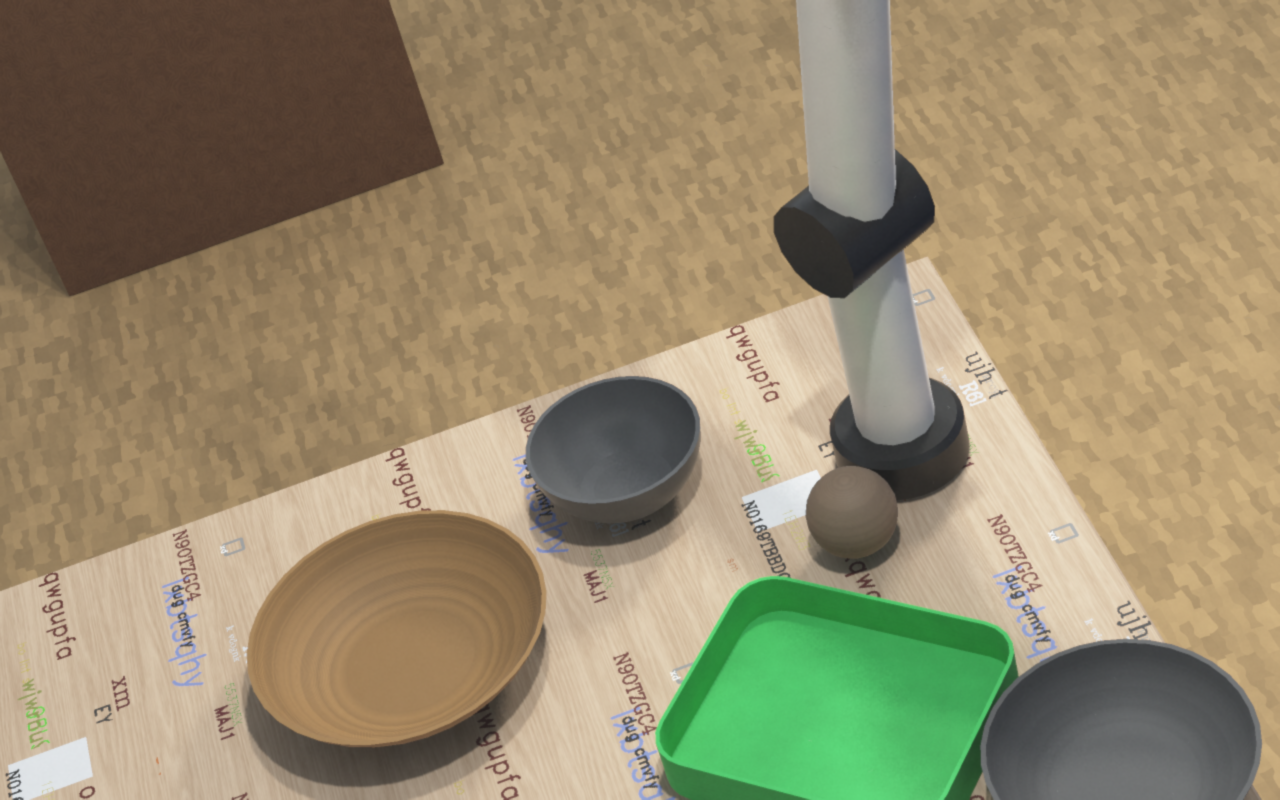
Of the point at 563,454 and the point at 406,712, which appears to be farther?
the point at 563,454

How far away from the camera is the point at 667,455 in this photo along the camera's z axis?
176.0cm

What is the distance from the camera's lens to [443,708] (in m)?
1.645

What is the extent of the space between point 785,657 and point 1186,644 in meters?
1.088

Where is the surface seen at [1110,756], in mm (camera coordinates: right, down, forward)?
(264, 200, 1511)

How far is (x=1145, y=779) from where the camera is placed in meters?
1.495

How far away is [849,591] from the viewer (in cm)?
160.5

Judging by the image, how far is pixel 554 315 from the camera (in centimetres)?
316.8

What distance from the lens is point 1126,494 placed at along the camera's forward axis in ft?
9.079

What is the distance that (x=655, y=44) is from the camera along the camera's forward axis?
11.549 ft

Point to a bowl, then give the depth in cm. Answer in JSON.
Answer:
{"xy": [397, 628], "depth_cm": 170.3}

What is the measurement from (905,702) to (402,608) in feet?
1.117

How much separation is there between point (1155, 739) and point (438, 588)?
470 mm

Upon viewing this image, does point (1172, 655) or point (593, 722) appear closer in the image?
point (1172, 655)

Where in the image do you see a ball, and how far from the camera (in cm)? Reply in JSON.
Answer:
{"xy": [851, 512], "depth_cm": 162.9}

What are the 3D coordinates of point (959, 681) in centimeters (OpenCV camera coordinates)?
(18.7, 16.5, 157.5)

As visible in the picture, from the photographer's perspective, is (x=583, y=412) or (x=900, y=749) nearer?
(x=900, y=749)

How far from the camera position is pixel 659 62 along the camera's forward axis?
3489mm

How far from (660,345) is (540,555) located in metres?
1.373
